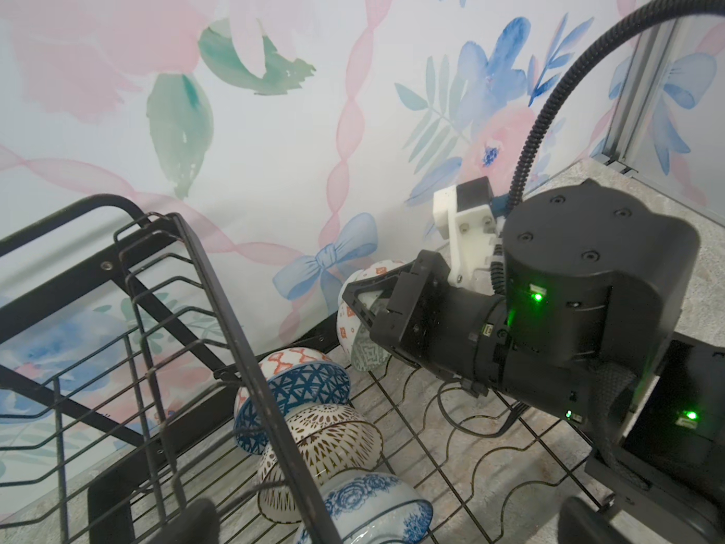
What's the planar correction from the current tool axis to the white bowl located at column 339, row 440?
left 3.7 centimeters, then down 12.0 centimeters
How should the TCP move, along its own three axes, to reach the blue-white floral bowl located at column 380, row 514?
left 0.3 centimeters, then down 12.9 centimeters, then forward 9.3 centimeters
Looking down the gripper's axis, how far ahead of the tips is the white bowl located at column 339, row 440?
14.7 centimeters
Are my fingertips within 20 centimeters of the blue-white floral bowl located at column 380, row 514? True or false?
true
